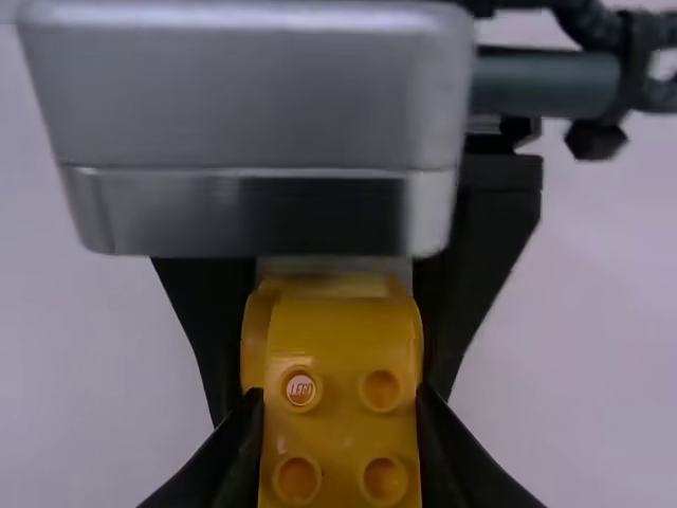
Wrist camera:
Input: Find the distance between point (563, 87) and the camera. Give it in metres. No need to be exact. Digits only.
Output: 0.06
Input: Which of these is closer to the viewer: point (186, 349) or point (292, 344)?
Output: point (292, 344)
Input: Quick one: point (624, 198) or point (632, 427), which is farther out from the camera?
Output: point (624, 198)
